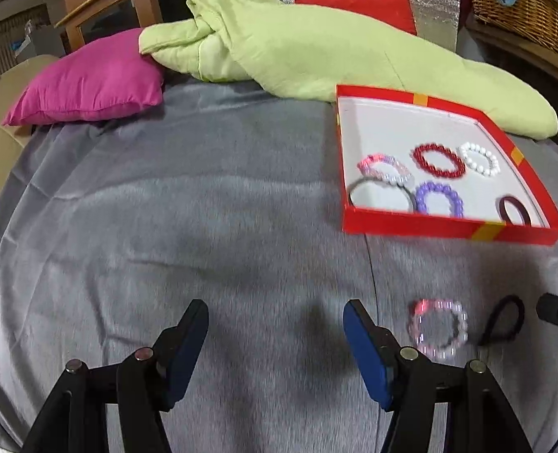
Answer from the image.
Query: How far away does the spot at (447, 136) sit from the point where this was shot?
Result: 27.9 cm
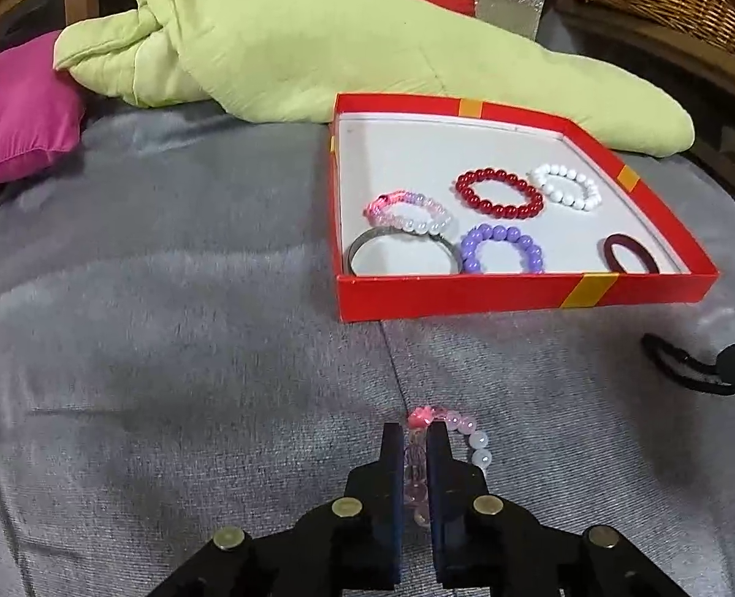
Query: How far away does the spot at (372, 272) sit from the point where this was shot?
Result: 20.4 cm
